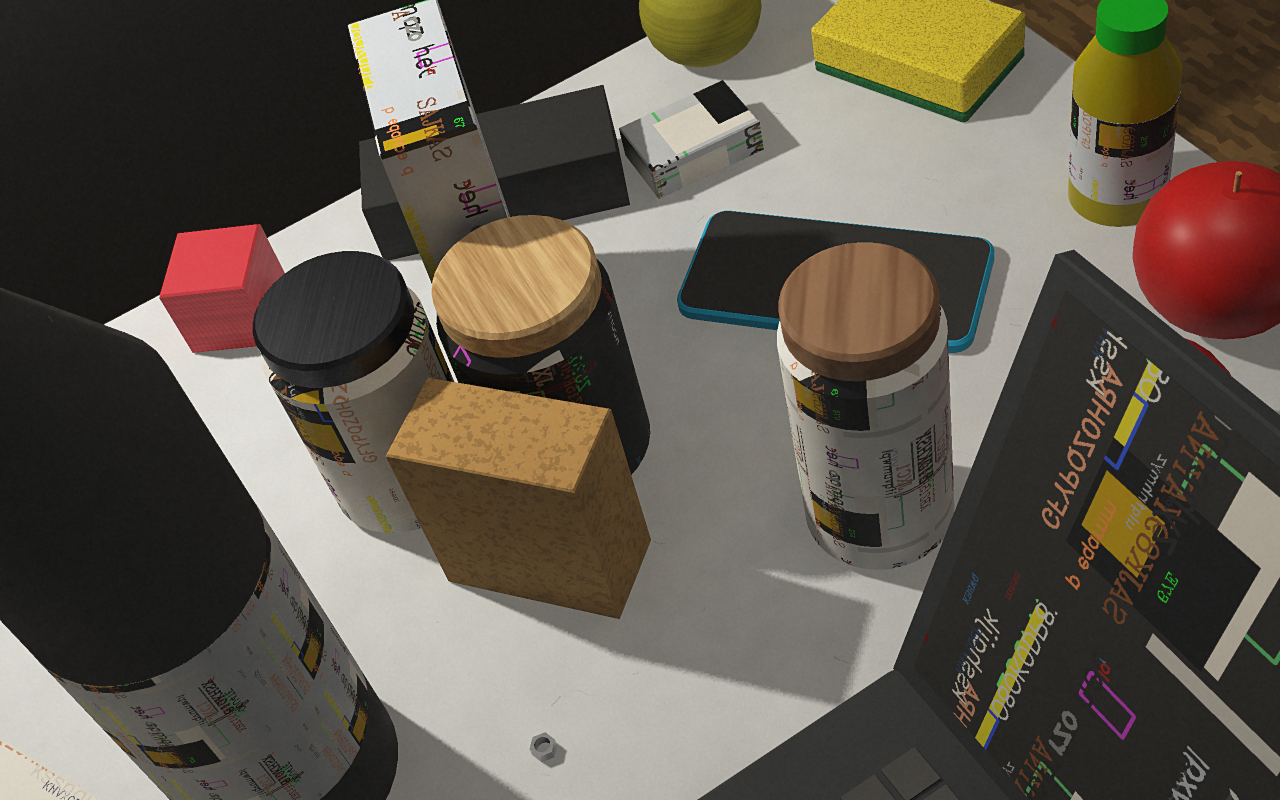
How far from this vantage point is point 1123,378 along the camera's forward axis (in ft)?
1.608

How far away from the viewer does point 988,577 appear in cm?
56.7

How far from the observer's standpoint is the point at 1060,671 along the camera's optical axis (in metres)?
0.546

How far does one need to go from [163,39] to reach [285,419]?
0.349 meters

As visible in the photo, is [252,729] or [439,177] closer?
[252,729]

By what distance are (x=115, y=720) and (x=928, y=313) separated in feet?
1.040

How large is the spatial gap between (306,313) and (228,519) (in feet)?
0.534

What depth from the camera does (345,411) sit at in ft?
2.140

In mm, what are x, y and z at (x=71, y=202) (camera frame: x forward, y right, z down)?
(1044, -376, -131)

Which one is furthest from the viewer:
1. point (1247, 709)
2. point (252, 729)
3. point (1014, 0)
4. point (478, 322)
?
point (1014, 0)

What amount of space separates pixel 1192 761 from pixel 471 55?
79.0cm

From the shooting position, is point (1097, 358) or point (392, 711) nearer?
point (1097, 358)

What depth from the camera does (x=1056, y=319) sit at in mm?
509

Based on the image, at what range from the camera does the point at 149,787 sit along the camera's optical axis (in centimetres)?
66.8

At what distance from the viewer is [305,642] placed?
566 mm

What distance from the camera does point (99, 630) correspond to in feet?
1.604

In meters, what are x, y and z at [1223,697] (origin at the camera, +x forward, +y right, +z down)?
(0.486, 0.180, 0.092)

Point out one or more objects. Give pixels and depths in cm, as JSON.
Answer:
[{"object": "bottle", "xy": [1123, 113], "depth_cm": 71.3}, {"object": "jar", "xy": [869, 402], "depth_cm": 57.7}]
